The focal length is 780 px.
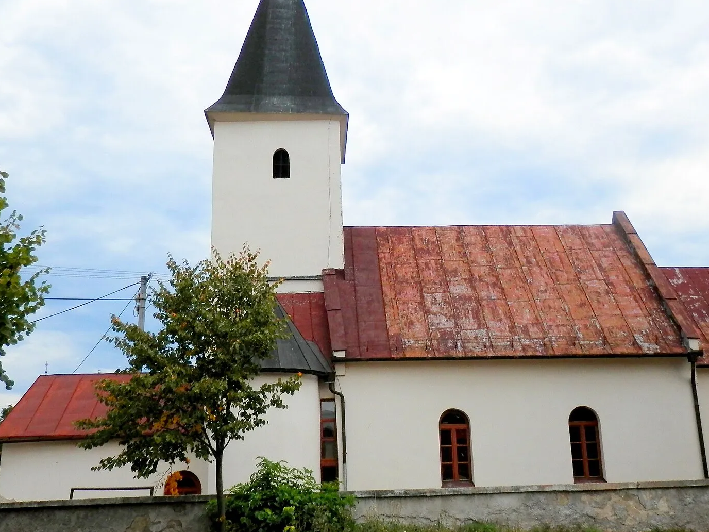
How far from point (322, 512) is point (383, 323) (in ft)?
23.0

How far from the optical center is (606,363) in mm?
19551

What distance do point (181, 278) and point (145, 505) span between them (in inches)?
158

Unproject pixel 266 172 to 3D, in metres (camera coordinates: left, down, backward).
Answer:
(2.58, -2.72, -22.87)

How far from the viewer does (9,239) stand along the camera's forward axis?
10642 mm

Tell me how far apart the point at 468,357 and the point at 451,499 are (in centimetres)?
506

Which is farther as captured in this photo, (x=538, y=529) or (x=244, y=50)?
(x=244, y=50)

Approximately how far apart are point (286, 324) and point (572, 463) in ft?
25.9

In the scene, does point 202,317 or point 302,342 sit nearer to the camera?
point 202,317

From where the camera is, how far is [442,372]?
19203 millimetres

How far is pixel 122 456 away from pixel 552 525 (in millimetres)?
7733

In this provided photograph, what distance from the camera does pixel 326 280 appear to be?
21256 millimetres

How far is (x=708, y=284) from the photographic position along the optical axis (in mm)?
22978

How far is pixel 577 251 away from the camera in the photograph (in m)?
23.0

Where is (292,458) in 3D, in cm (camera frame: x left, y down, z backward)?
(132, 409, -1704)

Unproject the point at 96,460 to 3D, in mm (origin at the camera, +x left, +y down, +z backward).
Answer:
(6388, 4798, -19971)

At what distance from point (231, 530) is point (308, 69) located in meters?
14.7

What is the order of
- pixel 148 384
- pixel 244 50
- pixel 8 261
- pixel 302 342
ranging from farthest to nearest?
pixel 244 50
pixel 302 342
pixel 148 384
pixel 8 261

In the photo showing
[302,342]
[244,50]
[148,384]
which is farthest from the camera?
[244,50]

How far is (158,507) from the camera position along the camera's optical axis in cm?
1413

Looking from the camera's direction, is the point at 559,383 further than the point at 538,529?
Yes

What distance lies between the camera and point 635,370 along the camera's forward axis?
19566 mm

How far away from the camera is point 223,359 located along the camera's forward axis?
538 inches
